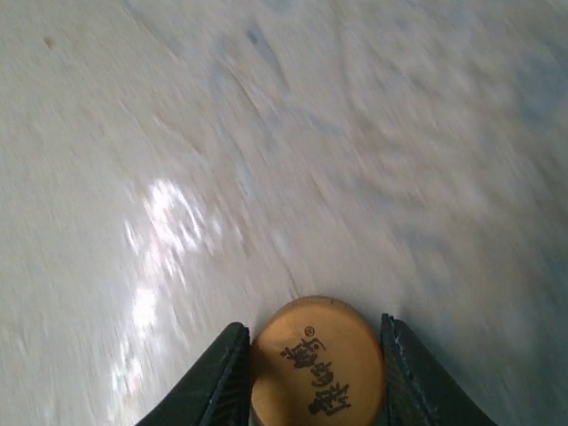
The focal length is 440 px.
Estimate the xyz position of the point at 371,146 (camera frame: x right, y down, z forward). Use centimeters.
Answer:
(2.2, -1.7, 10.9)

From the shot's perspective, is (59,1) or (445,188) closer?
(445,188)

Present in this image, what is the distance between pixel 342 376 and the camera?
8.9 cm

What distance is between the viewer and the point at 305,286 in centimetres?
10.3

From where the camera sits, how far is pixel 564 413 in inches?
3.60

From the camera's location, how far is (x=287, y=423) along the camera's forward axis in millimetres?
89

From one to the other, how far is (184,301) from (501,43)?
0.346 feet

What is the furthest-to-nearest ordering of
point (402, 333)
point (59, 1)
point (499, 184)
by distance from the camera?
point (59, 1)
point (499, 184)
point (402, 333)

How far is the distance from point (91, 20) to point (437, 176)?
107 mm

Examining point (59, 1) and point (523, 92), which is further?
point (59, 1)

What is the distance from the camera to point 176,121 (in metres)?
0.116

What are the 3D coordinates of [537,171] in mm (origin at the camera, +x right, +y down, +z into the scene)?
(62, -10, 103)

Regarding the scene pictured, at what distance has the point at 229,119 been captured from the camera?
0.376ft

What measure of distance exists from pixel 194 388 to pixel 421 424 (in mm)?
33

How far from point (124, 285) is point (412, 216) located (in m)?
0.072

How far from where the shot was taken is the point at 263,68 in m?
0.117

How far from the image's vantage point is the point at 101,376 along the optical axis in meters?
0.105

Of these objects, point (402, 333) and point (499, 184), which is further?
point (499, 184)

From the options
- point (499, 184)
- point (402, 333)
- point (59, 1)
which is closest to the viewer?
point (402, 333)

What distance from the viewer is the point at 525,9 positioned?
112mm

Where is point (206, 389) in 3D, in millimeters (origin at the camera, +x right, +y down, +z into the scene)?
(-11, 26, 66)
